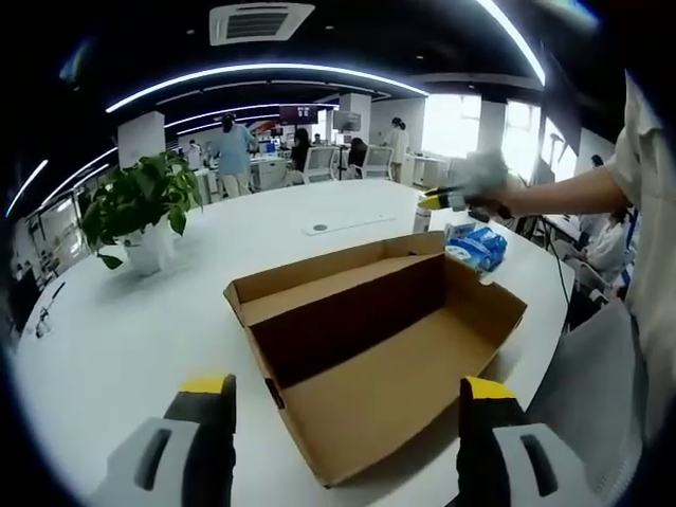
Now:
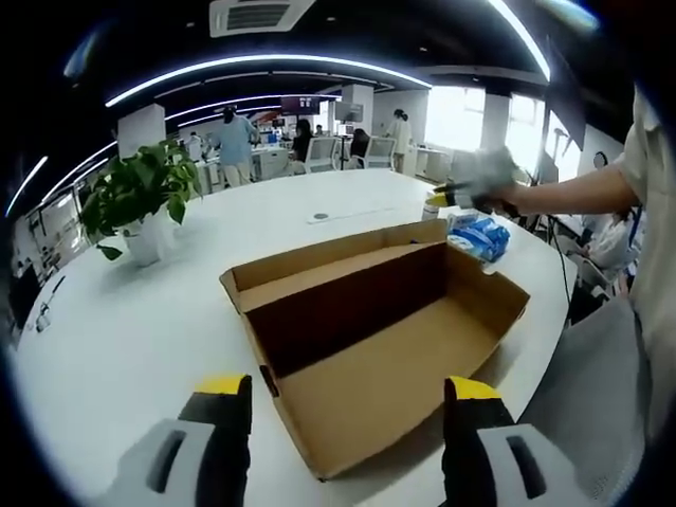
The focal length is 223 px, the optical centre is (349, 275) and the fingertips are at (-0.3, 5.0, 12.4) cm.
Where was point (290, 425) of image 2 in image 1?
[297, 436]
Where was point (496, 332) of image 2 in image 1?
[494, 342]
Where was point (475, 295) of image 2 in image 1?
[472, 306]
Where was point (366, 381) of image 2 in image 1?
[369, 391]
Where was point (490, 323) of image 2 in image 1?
[487, 333]
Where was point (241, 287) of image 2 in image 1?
[243, 299]
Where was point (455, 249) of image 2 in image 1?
[453, 260]
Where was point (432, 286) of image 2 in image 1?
[430, 297]
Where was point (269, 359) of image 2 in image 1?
[274, 372]
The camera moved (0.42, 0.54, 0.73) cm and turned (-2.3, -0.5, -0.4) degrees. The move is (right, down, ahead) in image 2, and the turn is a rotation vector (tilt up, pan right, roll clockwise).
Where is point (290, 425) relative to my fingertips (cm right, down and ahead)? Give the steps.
Same point in image 1: (297, 436)
Lens distortion: too large to triangulate
Depth ≈ 11.5 cm
Right of the camera ≈ -3.7 cm
Down from the camera ≈ 9.4 cm
From the fingertips = (right, down, depth) - fingertips = (-3.7, 9.4, 11.5) - (-0.3, 5.0, 12.4) = (-3.4, 4.4, -0.9) cm
Would closing now pinch that exact spot? no
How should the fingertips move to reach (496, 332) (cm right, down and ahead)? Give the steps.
Same point in image 1: (494, 342)
Lens distortion: too large to triangulate
Depth ≈ 26.6 cm
Right of the camera ≈ 21.5 cm
Down from the camera ≈ 8.3 cm
From the fingertips = (right, down, depth) - fingertips = (21.5, 8.3, 26.6) - (-0.3, 5.0, 12.4) = (21.8, 3.3, 14.2) cm
Would closing now pinch that exact spot? no
